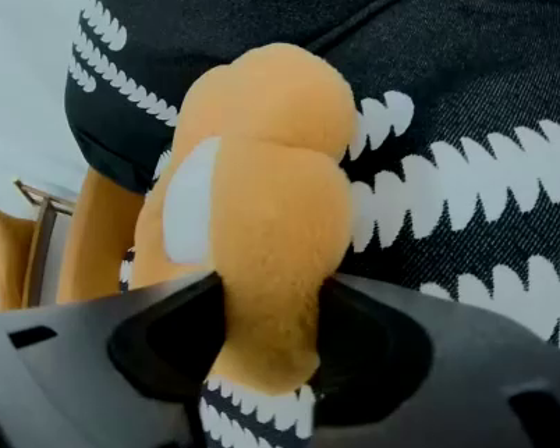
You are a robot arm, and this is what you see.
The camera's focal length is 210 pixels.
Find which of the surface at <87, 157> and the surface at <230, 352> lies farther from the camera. the surface at <87, 157>
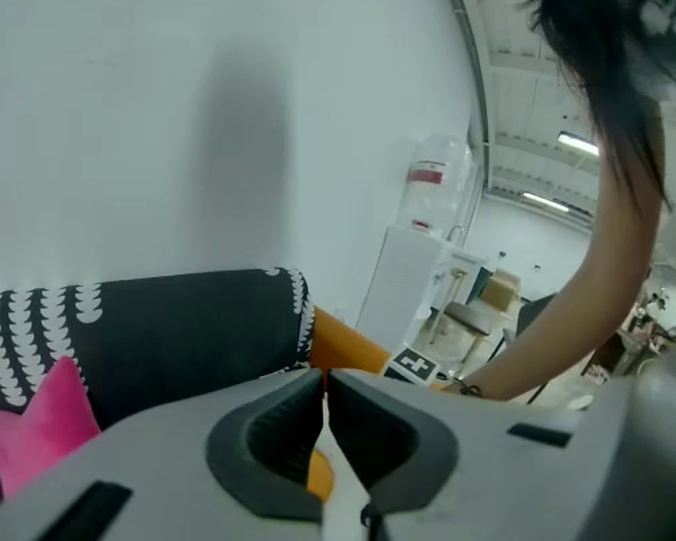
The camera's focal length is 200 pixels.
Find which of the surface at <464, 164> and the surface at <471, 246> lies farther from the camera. the surface at <471, 246>
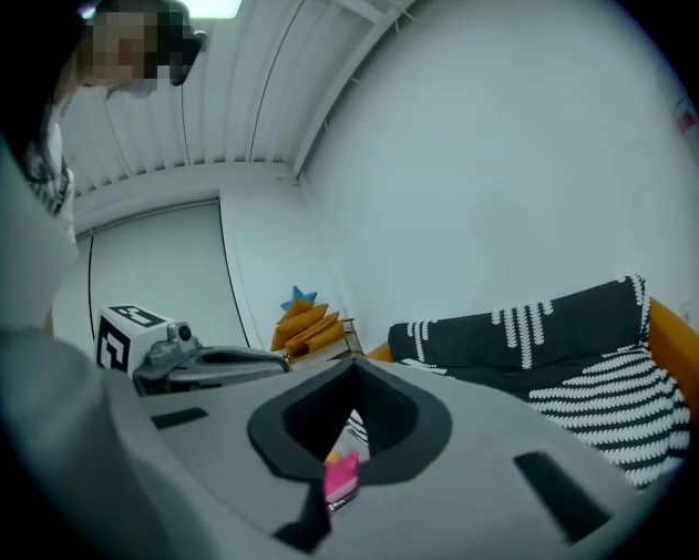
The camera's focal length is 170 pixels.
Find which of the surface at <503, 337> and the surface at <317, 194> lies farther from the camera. the surface at <317, 194>
